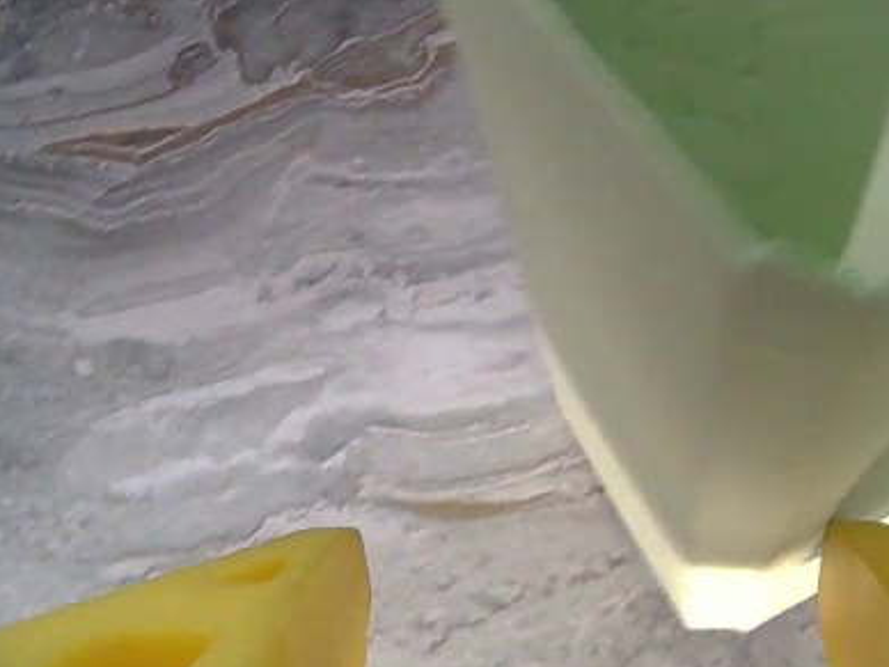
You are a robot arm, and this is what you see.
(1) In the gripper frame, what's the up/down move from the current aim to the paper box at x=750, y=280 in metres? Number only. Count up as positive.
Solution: +0.046
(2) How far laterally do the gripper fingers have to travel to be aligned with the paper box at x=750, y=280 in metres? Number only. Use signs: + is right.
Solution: +0.009
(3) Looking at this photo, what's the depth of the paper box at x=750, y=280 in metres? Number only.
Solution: 0.054
